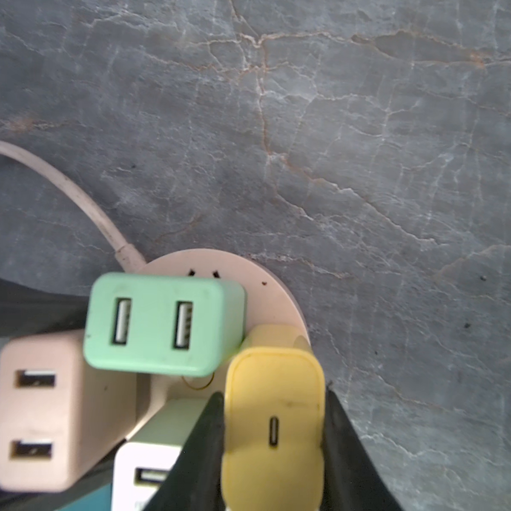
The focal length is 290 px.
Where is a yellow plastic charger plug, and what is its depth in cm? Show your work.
Location: (276, 382)
Edge pixels: (224, 417), (323, 418)
Size in the image = sqrt((323 - 224)**2 + (418 - 417)**2) = 99 px
Physical size ~ 2.7 cm
Depth = focal length * physical size / size in the image = 290 * 2.7 / 99 = 7.9 cm
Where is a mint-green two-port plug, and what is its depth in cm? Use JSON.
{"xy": [165, 325], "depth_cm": 8.7}
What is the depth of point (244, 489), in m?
0.08
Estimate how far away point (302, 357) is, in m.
0.08
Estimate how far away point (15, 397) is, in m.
0.09
